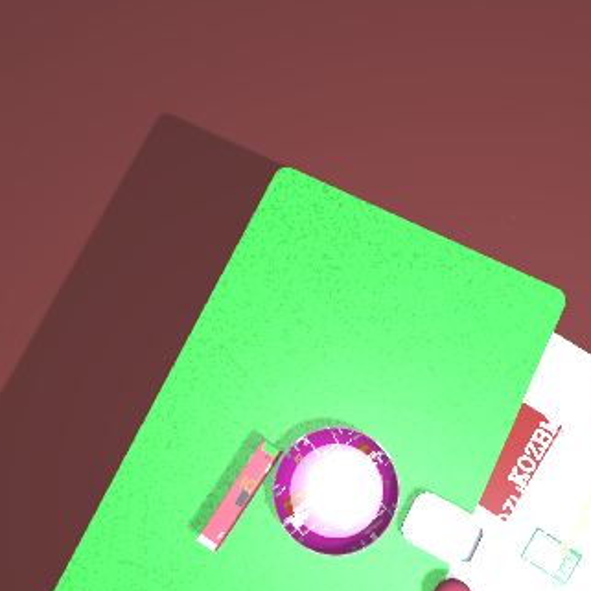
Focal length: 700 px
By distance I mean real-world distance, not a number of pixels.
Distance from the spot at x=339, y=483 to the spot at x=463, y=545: 14 cm
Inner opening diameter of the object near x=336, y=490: 12 cm
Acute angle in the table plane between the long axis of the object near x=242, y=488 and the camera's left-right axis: 56°
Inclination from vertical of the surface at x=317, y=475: 90°
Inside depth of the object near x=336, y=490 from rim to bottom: 2 cm
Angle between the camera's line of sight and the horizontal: 74°
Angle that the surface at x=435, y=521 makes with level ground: 0°
